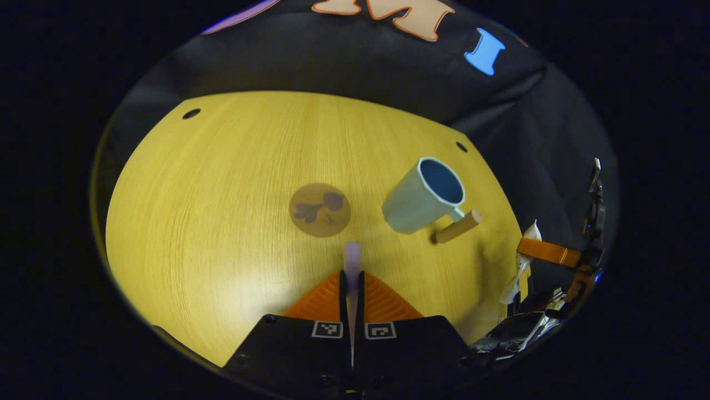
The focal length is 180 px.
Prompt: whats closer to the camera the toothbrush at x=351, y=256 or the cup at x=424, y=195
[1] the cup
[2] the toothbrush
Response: 2

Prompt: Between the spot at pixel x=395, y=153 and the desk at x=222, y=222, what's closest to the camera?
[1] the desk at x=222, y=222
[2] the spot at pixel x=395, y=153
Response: 1

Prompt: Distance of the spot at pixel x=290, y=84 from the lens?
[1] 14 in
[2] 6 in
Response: 1

